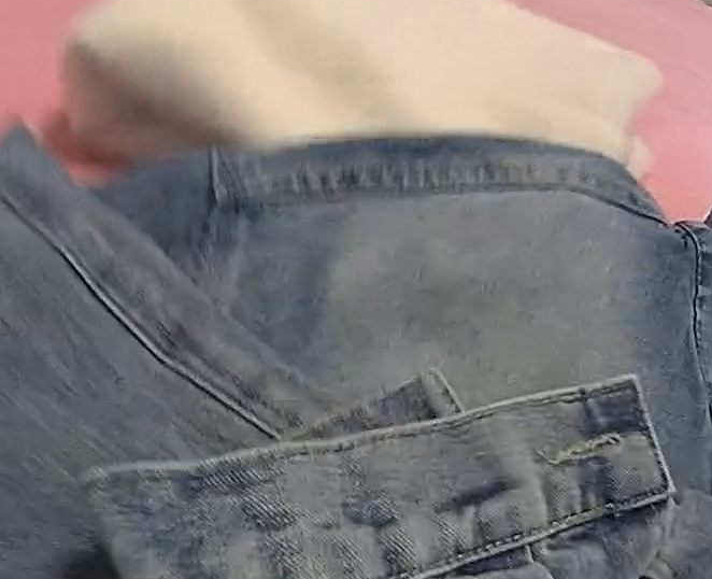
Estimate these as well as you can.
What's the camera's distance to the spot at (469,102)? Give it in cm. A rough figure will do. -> Approximately 30 cm.
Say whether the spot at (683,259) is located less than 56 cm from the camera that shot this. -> yes
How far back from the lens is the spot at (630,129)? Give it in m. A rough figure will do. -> Its depth is about 0.31 m.
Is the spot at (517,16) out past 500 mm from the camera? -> no
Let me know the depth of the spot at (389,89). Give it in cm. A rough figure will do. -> I'd estimate 29 cm.
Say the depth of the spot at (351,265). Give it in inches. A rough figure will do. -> The spot at (351,265) sits about 9 in away.
